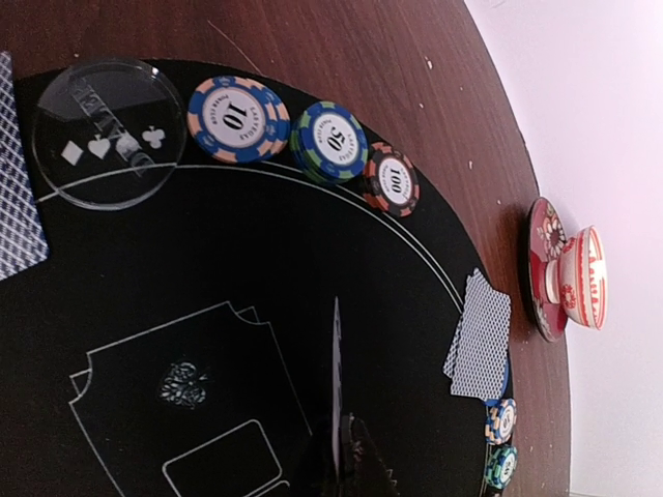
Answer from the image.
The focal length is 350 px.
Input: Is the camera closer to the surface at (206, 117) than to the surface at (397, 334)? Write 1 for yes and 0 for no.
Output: 1
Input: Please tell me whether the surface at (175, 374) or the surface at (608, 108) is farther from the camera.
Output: The surface at (608, 108)
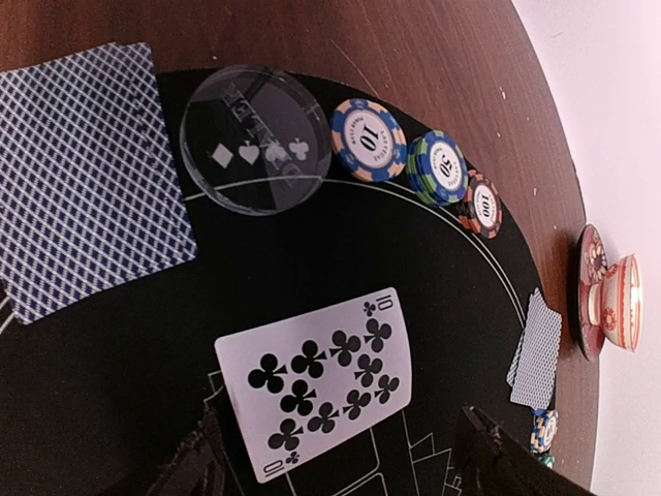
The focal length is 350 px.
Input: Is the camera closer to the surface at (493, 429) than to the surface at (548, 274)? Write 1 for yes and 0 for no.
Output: 1
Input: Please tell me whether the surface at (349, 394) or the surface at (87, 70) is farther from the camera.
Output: The surface at (349, 394)
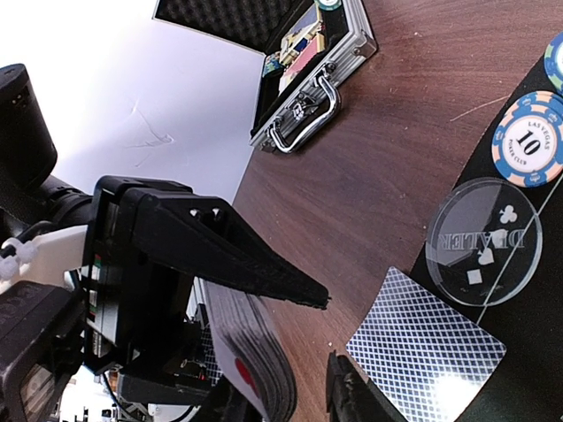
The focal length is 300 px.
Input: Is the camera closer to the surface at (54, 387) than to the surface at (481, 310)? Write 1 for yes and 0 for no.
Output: 1
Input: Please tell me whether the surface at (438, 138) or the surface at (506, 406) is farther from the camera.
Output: The surface at (438, 138)
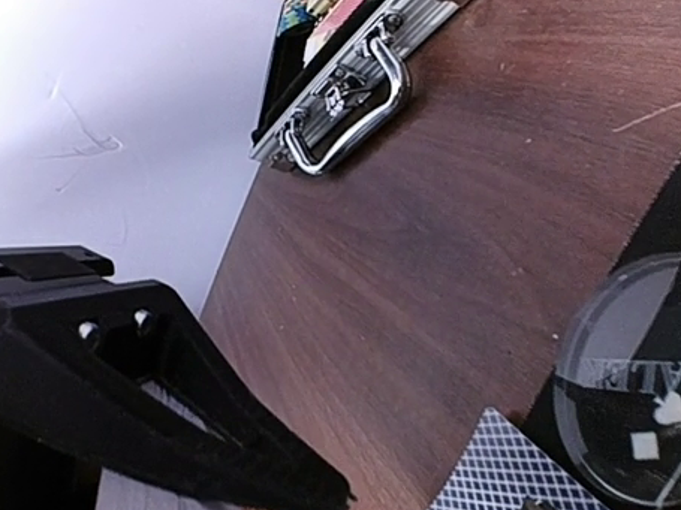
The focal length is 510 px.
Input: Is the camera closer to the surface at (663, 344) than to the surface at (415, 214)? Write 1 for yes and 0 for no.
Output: 1
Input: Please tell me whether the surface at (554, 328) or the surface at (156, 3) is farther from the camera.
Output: The surface at (156, 3)
